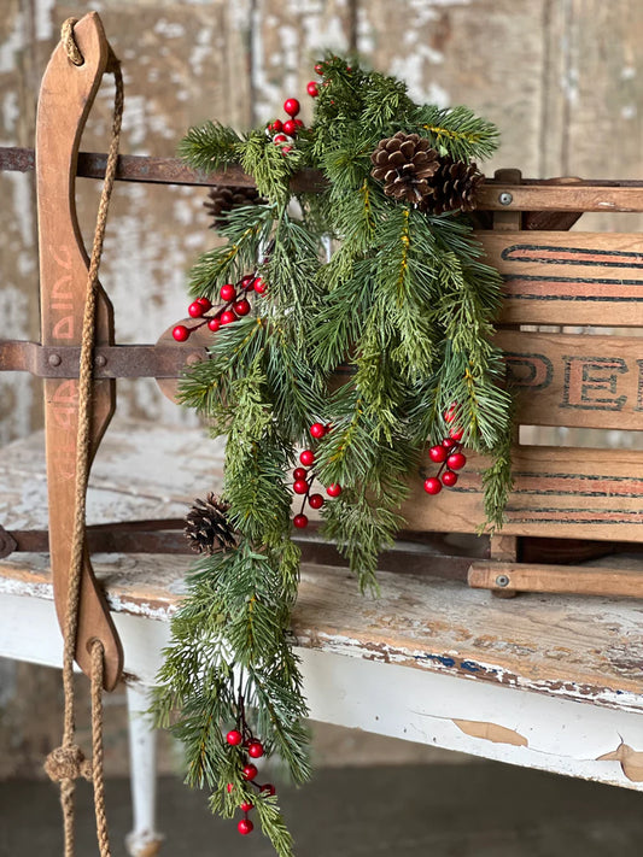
1. The pine cone at [405, 166] less wide than 3 centimetres? True or false?
false
2. Estimate the camera's range to the red berry cluster at [247, 768].
109.6 centimetres
3. how long is the red berry cluster at [247, 768] actually, not in the image
10.1 centimetres
4. Roughly how far is the pine cone at [405, 166] from the red berry cluster at [247, 768] in the actual scene?
46.2 centimetres
